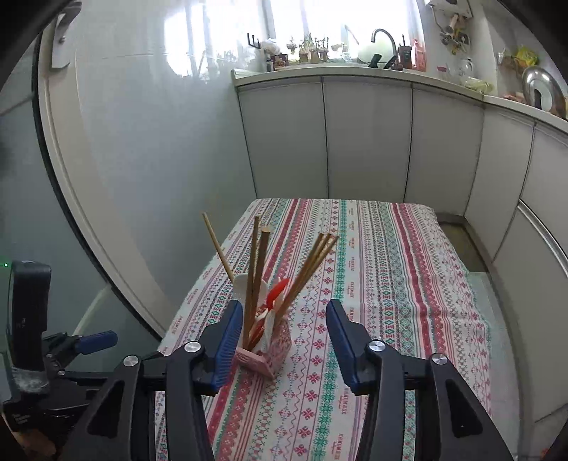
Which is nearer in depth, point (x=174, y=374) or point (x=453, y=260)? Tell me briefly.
point (x=174, y=374)
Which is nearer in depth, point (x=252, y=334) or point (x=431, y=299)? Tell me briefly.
point (x=252, y=334)
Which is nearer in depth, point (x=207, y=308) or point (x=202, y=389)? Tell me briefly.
point (x=202, y=389)
